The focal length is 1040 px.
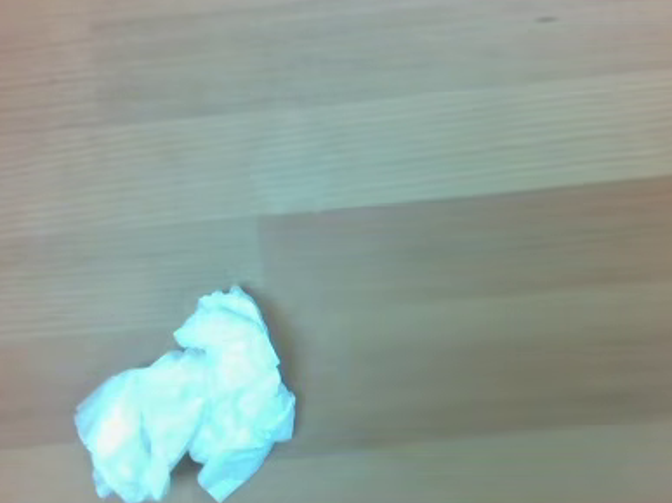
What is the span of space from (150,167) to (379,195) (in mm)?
100

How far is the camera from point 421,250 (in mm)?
450

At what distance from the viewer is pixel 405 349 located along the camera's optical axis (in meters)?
0.448

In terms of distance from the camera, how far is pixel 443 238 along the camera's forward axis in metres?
0.449

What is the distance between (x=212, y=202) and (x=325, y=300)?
0.065 m

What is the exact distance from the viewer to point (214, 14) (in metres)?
0.457

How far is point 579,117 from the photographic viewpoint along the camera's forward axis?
450 mm

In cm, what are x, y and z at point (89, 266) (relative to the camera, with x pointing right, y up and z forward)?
(-10.6, -0.7, 45.4)

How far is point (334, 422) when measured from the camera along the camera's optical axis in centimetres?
44.8

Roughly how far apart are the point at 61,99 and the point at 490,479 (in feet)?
0.811

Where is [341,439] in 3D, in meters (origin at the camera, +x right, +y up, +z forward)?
(0.002, -0.082, 0.448)

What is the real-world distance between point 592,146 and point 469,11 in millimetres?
79

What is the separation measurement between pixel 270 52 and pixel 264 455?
0.174m

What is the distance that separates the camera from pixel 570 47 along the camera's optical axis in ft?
1.482

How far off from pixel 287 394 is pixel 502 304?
0.101m

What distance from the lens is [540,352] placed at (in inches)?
17.56

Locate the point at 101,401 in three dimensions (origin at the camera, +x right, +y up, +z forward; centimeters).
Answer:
(-9.7, -6.2, 43.2)

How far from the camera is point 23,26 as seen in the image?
45.9 centimetres
